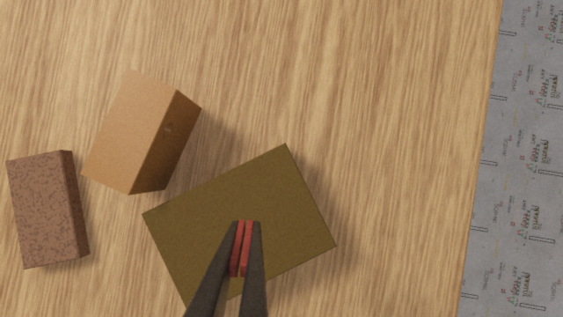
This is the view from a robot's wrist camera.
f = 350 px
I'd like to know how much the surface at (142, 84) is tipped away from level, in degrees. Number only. 0
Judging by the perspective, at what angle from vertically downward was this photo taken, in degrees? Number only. 2
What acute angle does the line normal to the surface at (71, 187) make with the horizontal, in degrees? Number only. 1
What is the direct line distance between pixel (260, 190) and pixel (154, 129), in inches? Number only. 2.6
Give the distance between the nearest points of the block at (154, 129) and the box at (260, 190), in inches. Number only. 0.4
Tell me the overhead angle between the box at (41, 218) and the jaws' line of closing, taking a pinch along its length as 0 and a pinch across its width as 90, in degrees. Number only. 77
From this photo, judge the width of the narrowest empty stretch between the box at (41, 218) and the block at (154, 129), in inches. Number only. 1.4
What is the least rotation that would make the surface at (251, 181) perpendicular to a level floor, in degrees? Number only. 90
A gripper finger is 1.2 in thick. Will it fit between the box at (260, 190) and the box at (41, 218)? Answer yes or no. Yes
